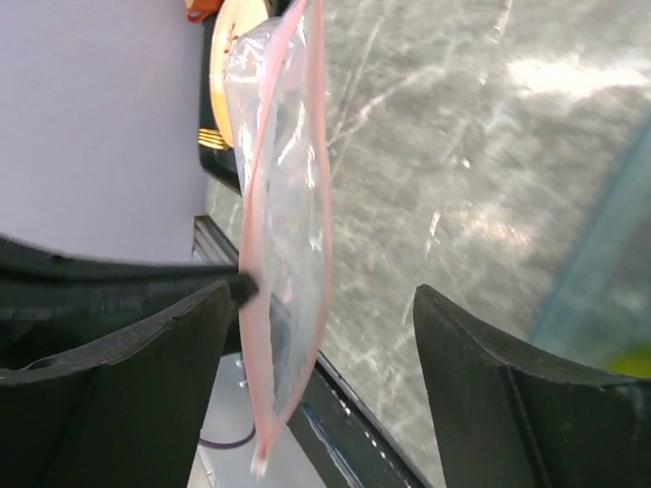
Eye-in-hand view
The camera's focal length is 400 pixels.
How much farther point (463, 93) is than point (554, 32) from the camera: 2.1 inches.
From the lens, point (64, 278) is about 6.2 inches away.
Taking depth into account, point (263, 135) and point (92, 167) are 23.9 inches apart.
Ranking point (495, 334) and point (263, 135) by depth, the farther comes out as point (263, 135).
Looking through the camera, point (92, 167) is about 25.0 inches away.
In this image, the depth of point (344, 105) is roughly 15.1 inches.
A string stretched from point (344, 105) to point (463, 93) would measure 5.4 inches.
